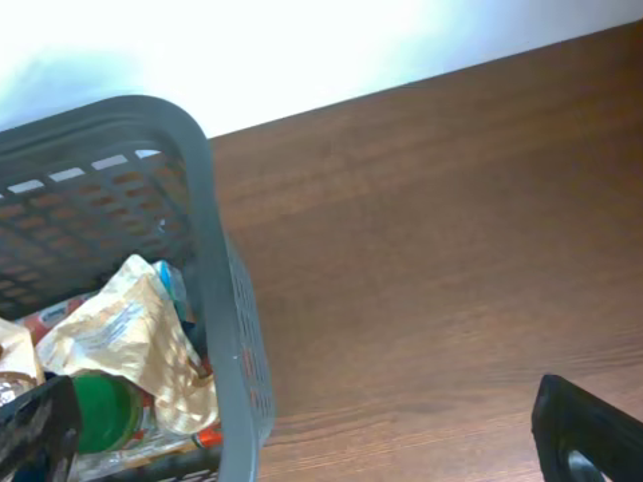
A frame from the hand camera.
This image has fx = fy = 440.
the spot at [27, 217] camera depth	37.7 centimeters
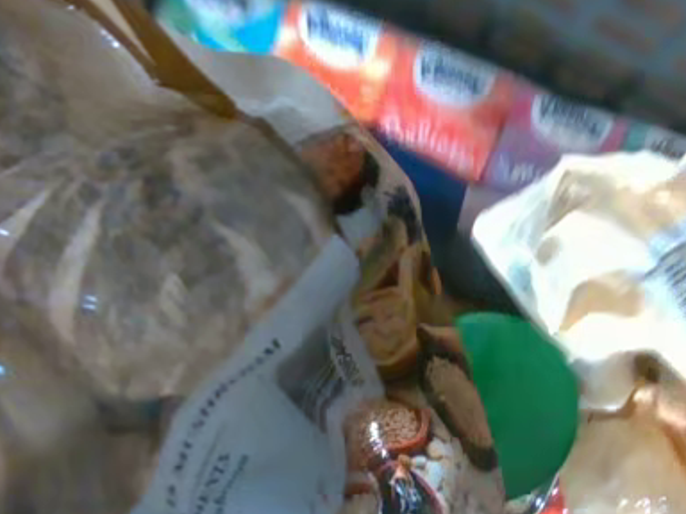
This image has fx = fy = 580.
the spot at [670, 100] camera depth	24.7 centimeters
